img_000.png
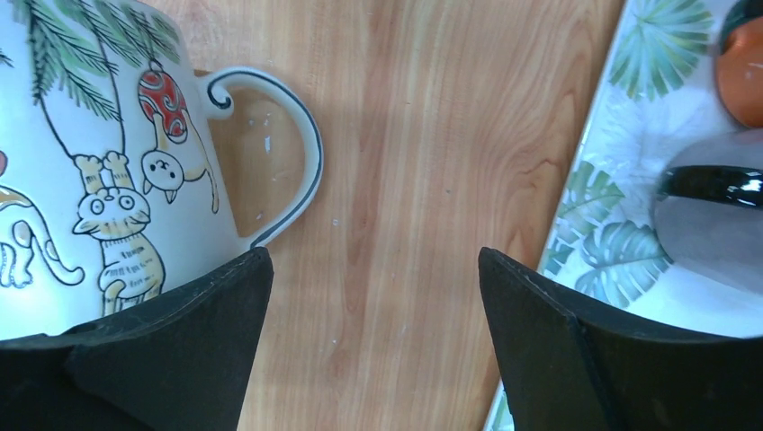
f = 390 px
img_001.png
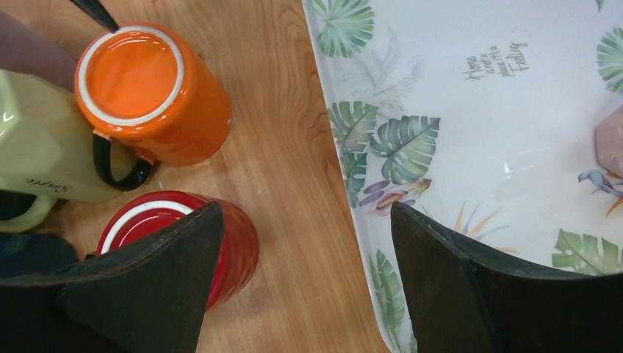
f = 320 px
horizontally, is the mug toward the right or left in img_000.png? left
